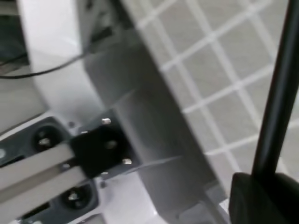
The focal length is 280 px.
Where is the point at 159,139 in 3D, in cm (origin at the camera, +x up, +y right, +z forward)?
(-3.0, 2.4, 45.2)

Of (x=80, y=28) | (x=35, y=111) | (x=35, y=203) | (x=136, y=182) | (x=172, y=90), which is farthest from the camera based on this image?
(x=35, y=111)

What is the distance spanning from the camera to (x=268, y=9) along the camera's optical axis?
23.7 cm

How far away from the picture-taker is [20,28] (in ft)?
3.668

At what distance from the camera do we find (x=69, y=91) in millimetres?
500

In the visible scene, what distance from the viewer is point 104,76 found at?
49.5cm

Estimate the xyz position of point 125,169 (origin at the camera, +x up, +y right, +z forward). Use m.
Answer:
(-0.058, -0.022, 0.338)

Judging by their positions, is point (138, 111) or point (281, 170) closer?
point (281, 170)

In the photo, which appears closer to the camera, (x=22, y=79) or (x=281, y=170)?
(x=281, y=170)

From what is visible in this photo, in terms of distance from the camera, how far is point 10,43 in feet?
3.501

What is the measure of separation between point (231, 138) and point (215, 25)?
10.8cm

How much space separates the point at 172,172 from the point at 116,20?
11.23 inches

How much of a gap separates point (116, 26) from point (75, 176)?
304mm

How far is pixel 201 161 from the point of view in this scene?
0.566 m

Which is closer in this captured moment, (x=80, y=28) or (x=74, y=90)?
(x=80, y=28)

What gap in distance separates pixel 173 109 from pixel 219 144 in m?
0.277

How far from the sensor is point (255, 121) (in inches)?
10.41

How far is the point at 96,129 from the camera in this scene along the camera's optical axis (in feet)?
1.075

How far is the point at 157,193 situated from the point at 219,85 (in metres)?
0.277

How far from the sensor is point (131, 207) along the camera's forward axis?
0.498m

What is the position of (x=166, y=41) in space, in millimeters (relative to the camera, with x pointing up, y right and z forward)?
(80, 22, 288)

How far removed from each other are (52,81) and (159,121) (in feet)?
0.672

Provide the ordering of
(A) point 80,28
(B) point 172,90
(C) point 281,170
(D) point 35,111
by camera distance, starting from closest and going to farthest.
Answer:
(C) point 281,170 < (B) point 172,90 < (A) point 80,28 < (D) point 35,111
